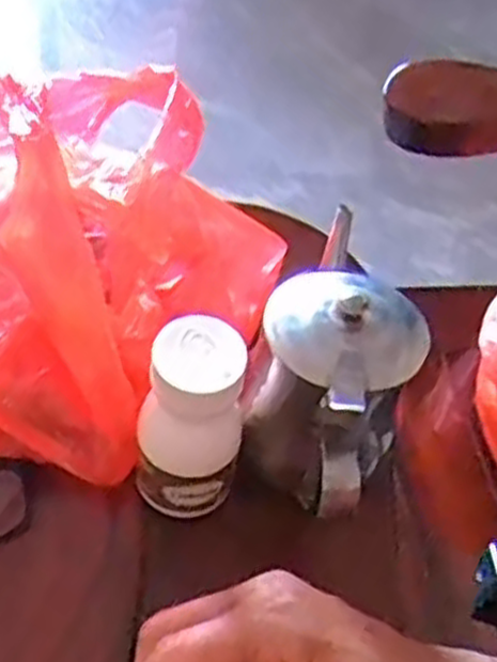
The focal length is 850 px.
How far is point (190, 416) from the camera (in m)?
0.372
